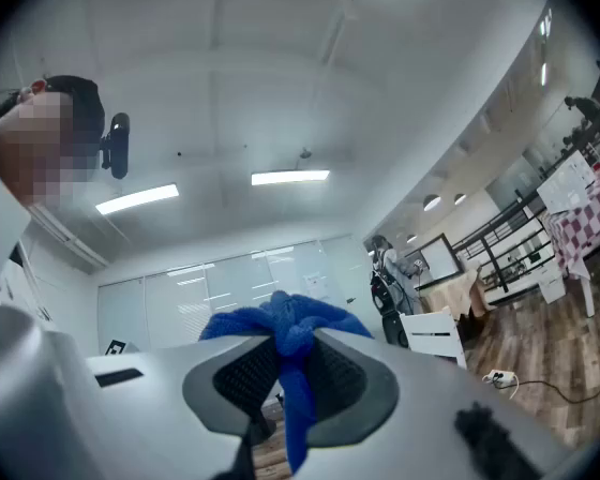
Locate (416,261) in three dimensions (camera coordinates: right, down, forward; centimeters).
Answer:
(145.9, 26.6, 176.9)

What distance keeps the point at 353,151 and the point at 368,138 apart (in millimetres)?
413

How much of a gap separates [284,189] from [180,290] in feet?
8.767

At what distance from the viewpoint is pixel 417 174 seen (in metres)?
2.203

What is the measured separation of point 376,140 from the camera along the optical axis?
272.8 cm

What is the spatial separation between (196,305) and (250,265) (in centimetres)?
108.0

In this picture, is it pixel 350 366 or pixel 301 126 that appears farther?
pixel 301 126

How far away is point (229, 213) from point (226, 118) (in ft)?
5.698

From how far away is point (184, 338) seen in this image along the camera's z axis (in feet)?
5.961

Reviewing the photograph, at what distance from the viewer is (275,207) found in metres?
3.514

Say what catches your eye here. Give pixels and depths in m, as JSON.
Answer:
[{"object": "cloth", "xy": [290, 341], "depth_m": 0.086}]

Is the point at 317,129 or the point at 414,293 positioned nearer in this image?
the point at 414,293

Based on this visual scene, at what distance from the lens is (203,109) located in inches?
67.27

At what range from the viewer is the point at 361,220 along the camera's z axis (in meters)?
3.548

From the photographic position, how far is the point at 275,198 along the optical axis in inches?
132.11

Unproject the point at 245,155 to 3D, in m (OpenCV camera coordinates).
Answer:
(-0.907, -1.428, 2.489)

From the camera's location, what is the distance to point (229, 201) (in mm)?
3039

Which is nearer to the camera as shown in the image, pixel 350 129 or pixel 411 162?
pixel 411 162
